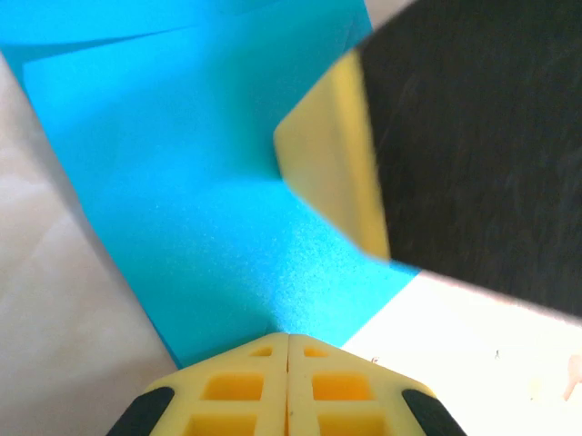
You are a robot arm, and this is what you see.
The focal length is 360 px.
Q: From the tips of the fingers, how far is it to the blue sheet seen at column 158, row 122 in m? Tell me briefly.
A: 0.064 meters away.
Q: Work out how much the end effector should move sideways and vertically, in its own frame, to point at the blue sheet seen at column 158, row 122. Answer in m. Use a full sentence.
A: It's 0.028 meters left and 0.058 meters up in the gripper's frame.
